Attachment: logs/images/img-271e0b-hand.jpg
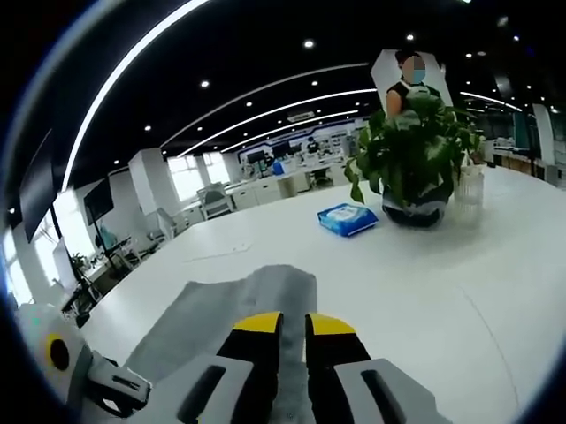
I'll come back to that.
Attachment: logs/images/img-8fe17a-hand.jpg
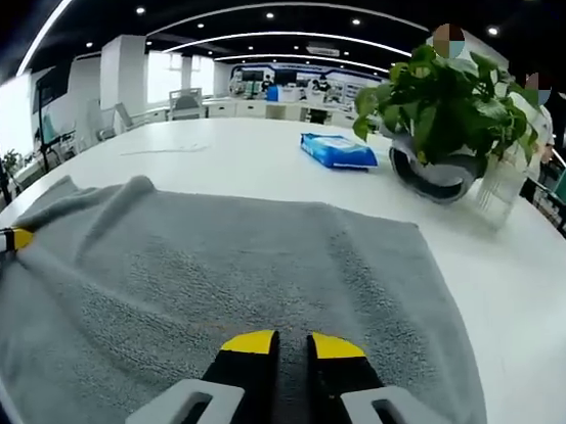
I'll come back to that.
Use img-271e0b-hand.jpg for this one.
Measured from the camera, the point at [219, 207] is 2.83 metres away.
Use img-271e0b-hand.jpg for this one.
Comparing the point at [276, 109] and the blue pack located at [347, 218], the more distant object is the point at [276, 109].
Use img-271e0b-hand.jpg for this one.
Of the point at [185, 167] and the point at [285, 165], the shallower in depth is the point at [285, 165].
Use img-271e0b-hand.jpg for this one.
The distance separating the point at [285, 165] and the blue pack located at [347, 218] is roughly 2.91 metres.
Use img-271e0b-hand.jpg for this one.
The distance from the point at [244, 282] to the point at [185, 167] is 6.05 metres.
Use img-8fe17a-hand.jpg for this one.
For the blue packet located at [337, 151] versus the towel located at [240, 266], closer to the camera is the towel.
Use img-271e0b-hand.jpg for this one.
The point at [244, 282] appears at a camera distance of 0.36 metres.
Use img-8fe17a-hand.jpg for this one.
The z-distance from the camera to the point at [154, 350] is 0.09 metres.
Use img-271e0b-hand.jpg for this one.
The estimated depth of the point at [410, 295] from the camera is 0.22 metres.
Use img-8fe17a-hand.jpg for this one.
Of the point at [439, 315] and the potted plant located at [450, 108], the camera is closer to the point at [439, 315].
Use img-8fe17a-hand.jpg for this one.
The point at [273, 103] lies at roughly 2.68 metres from the camera.
